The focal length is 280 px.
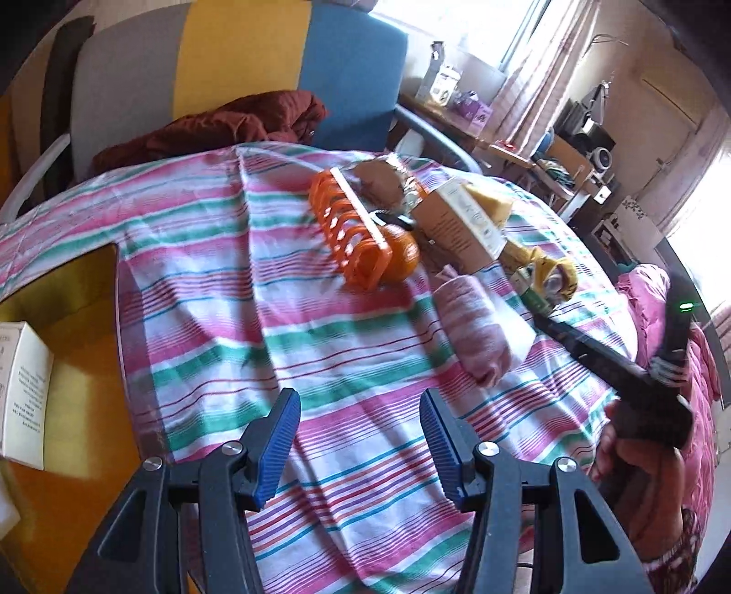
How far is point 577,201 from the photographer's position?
1.59m

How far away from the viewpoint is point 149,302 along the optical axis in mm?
172

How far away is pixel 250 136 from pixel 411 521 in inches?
22.87

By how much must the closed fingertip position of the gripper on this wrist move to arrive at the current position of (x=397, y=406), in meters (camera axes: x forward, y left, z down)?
(0.053, -0.026, 0.025)

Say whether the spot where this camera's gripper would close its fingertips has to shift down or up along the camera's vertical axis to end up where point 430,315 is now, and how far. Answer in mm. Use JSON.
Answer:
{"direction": "up", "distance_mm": 37}

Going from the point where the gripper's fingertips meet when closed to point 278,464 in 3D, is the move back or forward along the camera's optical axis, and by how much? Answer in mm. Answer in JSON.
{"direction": "back", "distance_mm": 47}

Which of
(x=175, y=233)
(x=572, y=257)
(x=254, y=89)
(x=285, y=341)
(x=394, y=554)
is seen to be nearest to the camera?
(x=394, y=554)

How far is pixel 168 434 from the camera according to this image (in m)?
0.13

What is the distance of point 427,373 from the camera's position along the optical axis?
0.21 metres

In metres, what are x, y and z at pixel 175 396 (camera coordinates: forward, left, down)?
(0.144, 0.115, 0.049)

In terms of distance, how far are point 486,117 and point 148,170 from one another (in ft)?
4.67

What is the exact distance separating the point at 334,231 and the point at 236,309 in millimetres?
104

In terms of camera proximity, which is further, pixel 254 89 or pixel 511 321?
pixel 254 89

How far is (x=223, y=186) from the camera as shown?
261mm

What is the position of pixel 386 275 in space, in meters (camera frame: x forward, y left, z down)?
(0.228, -0.022, -0.035)

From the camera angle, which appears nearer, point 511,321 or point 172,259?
point 172,259

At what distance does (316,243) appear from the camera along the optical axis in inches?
9.91

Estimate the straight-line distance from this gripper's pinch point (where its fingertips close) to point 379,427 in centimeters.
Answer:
5.6

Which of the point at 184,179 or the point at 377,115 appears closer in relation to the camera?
the point at 184,179

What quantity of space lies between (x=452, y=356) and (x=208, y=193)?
291mm

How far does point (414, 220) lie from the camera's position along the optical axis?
289 millimetres

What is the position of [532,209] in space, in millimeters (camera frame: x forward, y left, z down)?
(559, -428, -269)

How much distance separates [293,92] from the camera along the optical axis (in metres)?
0.52

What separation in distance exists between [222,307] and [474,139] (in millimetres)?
990

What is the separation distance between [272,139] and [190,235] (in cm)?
34.5

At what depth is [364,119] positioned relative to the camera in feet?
2.58

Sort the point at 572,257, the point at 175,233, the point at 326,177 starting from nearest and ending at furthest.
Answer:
1. the point at 175,233
2. the point at 326,177
3. the point at 572,257
